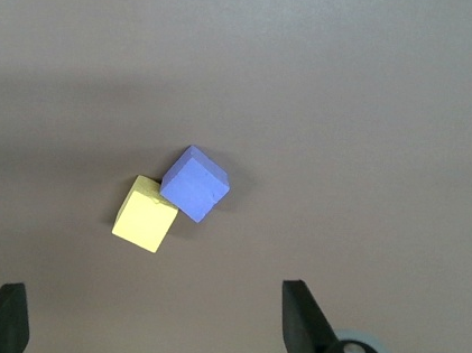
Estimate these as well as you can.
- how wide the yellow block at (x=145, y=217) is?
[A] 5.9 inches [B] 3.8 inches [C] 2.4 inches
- C
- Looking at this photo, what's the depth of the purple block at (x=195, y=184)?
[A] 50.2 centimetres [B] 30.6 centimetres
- A
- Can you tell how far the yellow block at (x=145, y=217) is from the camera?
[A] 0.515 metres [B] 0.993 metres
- A
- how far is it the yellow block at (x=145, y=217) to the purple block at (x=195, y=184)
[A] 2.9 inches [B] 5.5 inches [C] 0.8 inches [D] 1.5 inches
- A
